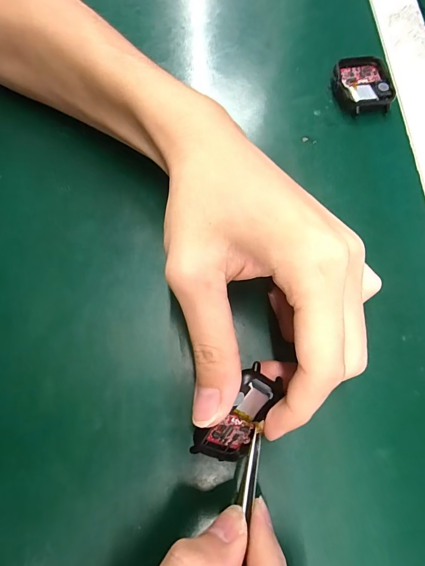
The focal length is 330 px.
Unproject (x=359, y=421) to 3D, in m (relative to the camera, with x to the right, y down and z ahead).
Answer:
(0.079, 0.074, 0.175)

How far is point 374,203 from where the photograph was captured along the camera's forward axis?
215 millimetres

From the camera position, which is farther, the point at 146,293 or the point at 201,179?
the point at 146,293

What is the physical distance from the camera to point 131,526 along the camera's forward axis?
0.155 m

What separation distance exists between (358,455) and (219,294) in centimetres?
11.5

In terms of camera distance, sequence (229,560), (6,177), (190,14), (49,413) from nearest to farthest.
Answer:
(229,560) → (49,413) → (6,177) → (190,14)

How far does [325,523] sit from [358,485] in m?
0.025

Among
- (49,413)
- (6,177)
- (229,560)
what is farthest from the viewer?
(6,177)

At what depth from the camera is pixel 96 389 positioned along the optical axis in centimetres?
17.4

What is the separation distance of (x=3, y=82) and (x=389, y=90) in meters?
0.267

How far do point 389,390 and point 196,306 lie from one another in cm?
12.2

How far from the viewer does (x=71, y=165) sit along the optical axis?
0.217m

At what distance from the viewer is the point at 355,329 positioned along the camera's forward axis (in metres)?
0.147

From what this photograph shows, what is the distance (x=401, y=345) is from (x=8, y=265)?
0.233 meters

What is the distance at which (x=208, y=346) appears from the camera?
0.140 meters

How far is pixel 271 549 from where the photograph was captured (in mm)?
125

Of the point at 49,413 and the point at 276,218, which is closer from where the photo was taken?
the point at 276,218

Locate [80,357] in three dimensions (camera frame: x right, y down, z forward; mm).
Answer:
(-72, 41, 179)

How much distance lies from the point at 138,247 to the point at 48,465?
12.4 centimetres

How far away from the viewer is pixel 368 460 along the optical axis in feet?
0.553

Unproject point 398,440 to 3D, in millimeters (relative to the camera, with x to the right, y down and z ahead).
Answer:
(97, 83, 171)

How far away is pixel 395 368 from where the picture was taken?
18.3cm

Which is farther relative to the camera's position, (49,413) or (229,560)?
(49,413)
